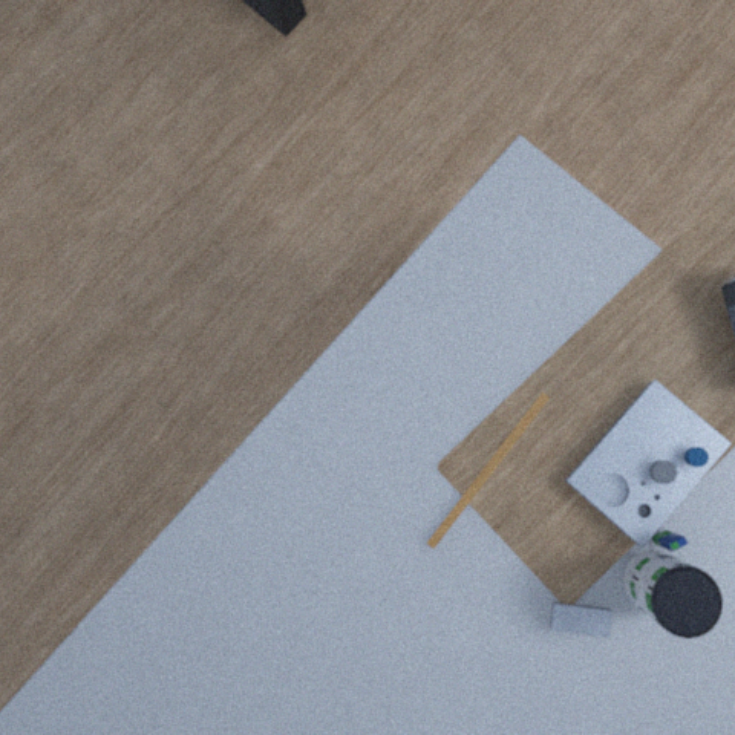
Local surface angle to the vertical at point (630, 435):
90°
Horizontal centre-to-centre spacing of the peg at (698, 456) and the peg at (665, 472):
3.9 centimeters
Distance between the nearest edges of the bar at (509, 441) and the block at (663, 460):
6.8 centimeters
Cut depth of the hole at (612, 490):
0.9 centimeters
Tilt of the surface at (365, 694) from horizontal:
0°
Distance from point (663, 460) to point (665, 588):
14.7 centimeters
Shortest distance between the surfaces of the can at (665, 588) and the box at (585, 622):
2.4 centimeters
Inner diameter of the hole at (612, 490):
3.6 centimeters
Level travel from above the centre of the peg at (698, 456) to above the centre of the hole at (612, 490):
9.5 centimeters
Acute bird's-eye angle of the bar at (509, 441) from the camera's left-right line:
51°
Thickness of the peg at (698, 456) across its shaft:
2.1 centimeters
